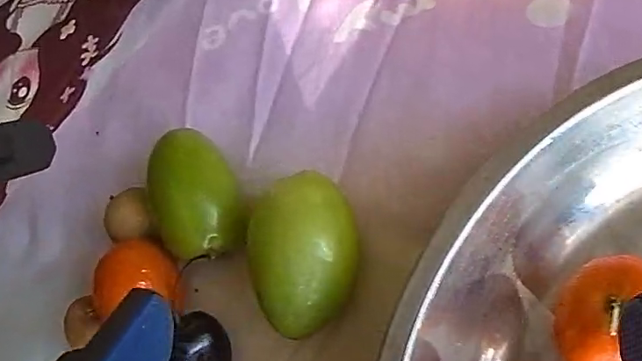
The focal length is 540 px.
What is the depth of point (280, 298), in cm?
15.5
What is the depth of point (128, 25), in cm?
26.9
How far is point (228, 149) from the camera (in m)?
0.213
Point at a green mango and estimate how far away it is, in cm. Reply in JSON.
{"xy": [300, 246], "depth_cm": 15.7}
